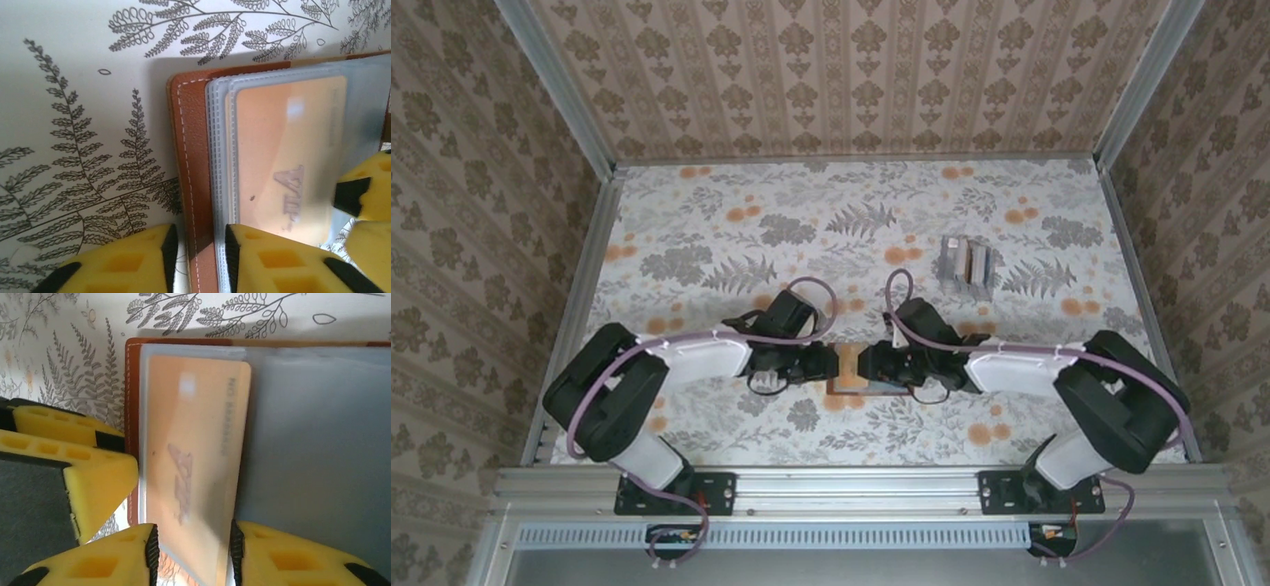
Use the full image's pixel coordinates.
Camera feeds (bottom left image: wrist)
In the approach direction, what's the distance between the fingertips and the credit card at pixel (196,445)?
=> Around 2.1 cm forward.
From what the wrist cam shows, up or down to be dead-on the credit card at pixel (196,445)?
=> Up, in the camera frame.
